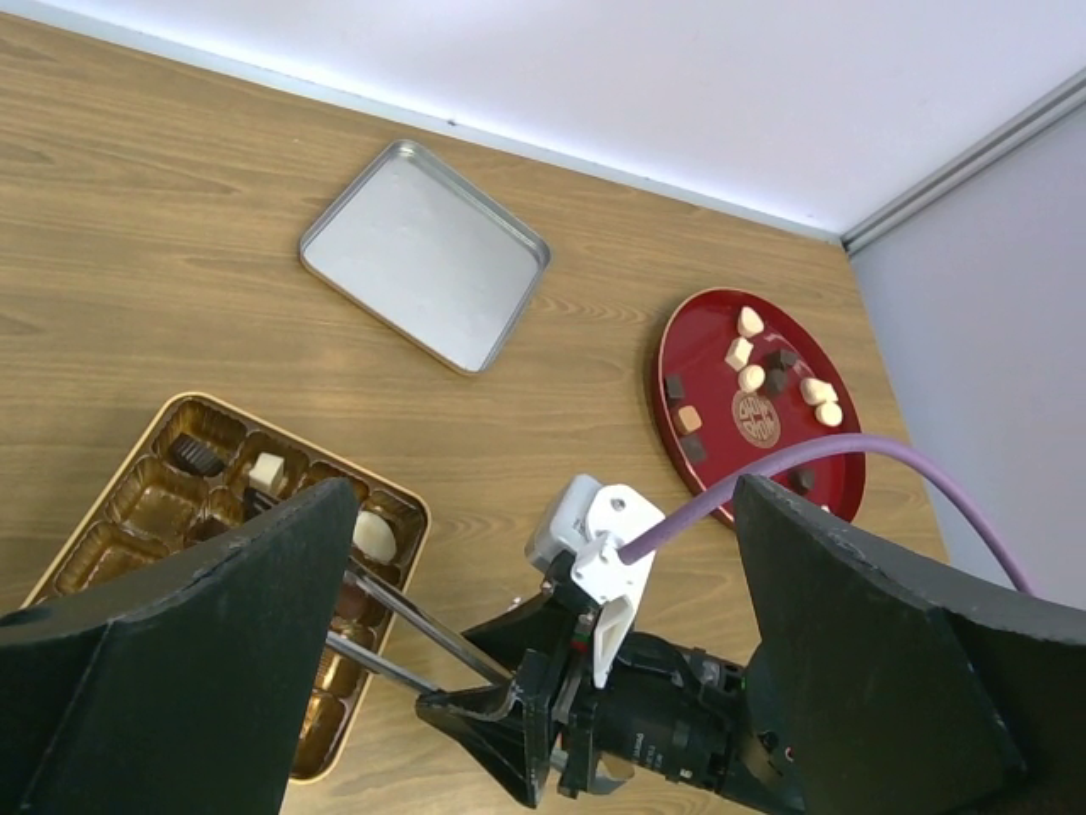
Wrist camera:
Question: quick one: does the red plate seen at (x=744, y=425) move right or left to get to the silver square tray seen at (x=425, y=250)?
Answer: left

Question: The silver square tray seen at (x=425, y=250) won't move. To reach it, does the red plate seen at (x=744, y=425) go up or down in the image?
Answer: up

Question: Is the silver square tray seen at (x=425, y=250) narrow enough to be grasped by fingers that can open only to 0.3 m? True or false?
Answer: True.

